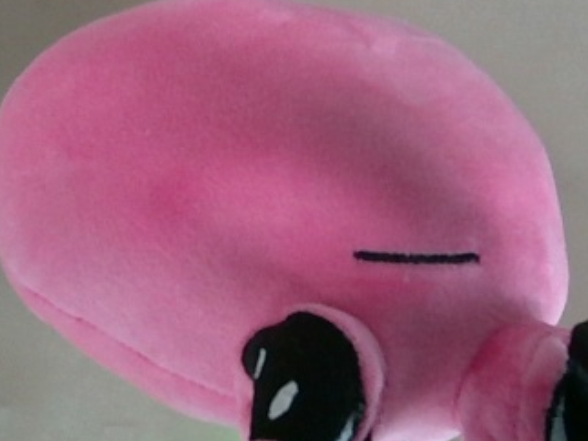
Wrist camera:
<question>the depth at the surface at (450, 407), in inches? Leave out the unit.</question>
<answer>6.6</answer>
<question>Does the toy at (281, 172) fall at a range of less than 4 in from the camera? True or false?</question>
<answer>false</answer>
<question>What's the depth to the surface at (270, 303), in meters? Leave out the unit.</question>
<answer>0.166</answer>
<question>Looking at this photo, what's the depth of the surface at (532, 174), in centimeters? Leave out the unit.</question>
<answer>18.3</answer>
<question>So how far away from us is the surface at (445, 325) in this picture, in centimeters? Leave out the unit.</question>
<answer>16.7</answer>
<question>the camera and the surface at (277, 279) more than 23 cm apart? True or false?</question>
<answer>false</answer>
